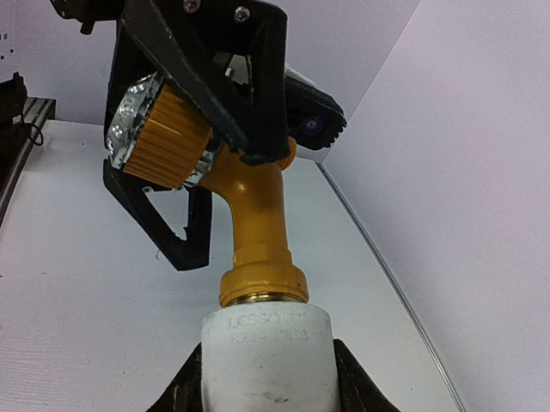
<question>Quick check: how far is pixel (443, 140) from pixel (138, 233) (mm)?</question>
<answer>620</answer>
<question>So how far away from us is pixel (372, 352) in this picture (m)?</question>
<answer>0.424</answer>
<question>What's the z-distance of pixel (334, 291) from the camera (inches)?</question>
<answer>19.6</answer>
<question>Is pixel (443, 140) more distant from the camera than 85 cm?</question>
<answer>No.</answer>
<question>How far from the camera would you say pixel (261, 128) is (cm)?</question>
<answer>8.3</answer>
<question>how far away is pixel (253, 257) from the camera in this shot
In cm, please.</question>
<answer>9.0</answer>
